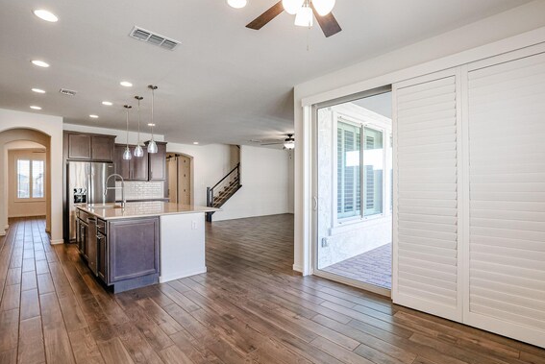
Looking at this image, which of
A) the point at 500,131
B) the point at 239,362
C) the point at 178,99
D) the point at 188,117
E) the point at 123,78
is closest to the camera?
the point at 239,362

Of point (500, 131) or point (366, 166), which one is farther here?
point (366, 166)

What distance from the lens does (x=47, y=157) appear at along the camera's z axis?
674 centimetres

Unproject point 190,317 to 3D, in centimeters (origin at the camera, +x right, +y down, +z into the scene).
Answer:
(-81, 134, 271)

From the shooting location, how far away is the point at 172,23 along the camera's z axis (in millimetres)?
2572

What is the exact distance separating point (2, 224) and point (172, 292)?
772cm

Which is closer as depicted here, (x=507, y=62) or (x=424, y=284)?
(x=507, y=62)

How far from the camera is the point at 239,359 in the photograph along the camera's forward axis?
2.03 metres

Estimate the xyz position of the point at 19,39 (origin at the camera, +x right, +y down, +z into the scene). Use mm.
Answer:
(-2531, -1423, 2828)

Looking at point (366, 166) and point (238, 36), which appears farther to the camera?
point (366, 166)

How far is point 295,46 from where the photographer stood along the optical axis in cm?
301

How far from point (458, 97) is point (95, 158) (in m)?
7.13

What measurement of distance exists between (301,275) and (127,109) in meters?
4.47

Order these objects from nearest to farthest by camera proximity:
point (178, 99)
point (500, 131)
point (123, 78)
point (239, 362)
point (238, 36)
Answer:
point (239, 362), point (500, 131), point (238, 36), point (123, 78), point (178, 99)

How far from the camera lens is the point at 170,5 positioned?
91.2 inches

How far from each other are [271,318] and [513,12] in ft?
11.4

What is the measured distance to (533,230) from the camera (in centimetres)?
218

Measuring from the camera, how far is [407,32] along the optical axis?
2.71 meters

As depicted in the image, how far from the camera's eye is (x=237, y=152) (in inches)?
427

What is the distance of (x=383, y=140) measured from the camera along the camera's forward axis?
5585mm

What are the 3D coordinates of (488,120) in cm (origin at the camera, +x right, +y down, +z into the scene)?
(191, -54, 242)

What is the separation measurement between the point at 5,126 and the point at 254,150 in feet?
23.3

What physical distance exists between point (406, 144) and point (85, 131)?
24.4ft
